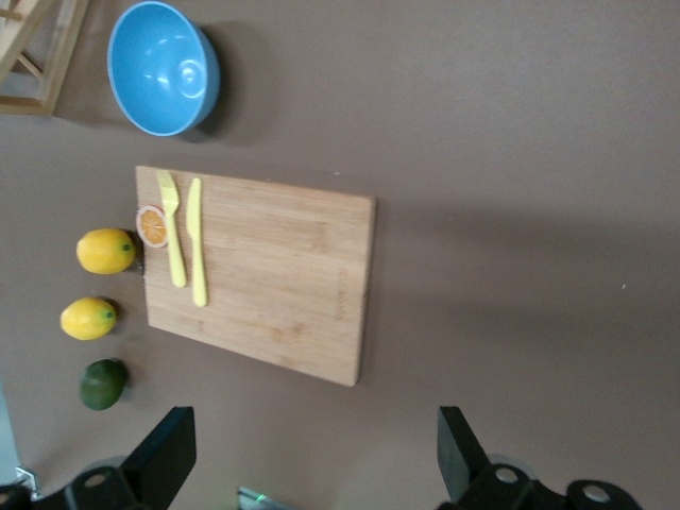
Question: What distance is the point at (398, 20) from the camera at, in millimetres? Just the number.
Answer: 394

Question: For this photo, is the point at (202, 294) or the point at (341, 187) closer to the camera?
Answer: point at (341, 187)

Question: Checking: how far is the point at (538, 456) from my camera right now, in millimetres? Just the number.
Answer: 463

Question: Range to the point at (459, 286), in millimetres? Just the number.
Answer: 443

